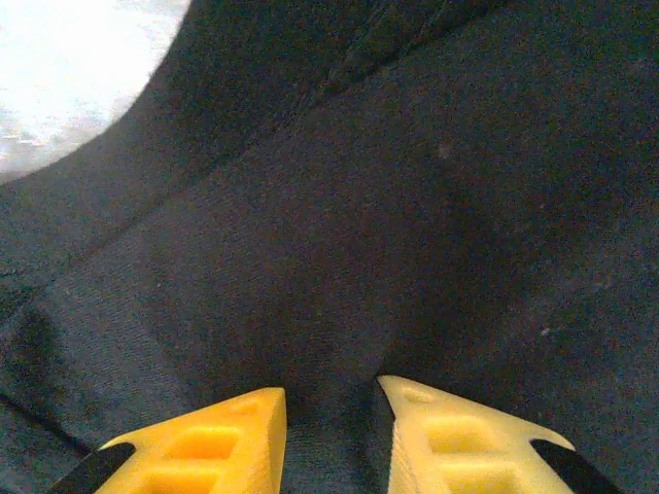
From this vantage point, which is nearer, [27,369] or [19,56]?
[19,56]

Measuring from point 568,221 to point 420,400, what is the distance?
0.049 meters

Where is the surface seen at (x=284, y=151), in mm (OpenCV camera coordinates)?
(-9, -21, 90)

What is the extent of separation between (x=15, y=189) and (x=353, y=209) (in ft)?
0.266

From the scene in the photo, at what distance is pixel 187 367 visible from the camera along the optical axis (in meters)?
0.104

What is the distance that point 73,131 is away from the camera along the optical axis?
8.8 centimetres

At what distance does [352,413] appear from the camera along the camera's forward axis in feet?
0.328

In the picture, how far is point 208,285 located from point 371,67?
62 millimetres

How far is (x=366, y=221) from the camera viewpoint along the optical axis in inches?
3.56

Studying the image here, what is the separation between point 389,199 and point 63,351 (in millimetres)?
94

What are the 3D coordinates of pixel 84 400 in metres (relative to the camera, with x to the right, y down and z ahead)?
(-0.066, 0.042, 0.110)

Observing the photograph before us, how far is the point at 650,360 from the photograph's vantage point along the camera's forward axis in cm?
9.0

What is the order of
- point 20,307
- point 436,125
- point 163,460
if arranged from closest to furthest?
point 163,460, point 436,125, point 20,307

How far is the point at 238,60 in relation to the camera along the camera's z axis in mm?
79

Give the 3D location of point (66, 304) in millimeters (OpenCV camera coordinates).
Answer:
(-67, 15, 105)

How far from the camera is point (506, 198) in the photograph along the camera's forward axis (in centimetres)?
8.7

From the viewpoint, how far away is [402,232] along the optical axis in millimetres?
90

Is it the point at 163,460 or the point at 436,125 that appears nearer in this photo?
the point at 163,460

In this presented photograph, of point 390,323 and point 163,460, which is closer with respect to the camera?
point 163,460

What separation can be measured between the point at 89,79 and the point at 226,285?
53mm

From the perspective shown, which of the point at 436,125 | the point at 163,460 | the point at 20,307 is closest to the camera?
the point at 163,460

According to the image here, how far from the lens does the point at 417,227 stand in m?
0.090

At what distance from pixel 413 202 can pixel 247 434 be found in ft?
0.187
